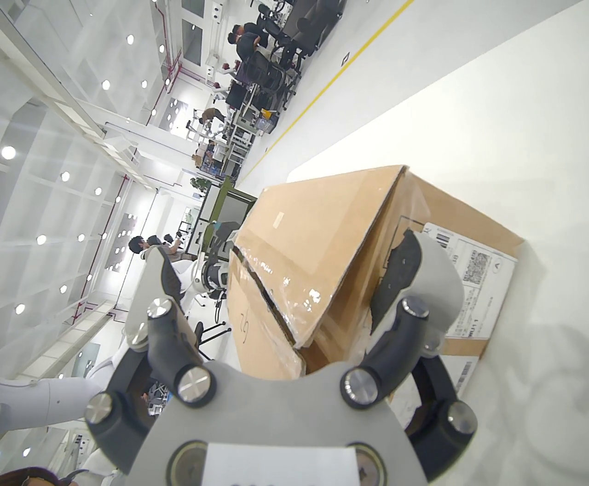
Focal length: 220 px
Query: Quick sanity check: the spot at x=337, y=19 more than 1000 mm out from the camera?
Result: Yes
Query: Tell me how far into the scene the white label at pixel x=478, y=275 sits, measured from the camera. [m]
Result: 0.150 m
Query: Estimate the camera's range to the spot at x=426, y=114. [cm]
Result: 32.5 cm
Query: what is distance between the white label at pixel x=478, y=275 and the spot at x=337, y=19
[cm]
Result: 400.5 cm
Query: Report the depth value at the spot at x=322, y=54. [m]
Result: 3.039 m
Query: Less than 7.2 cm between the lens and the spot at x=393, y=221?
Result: No
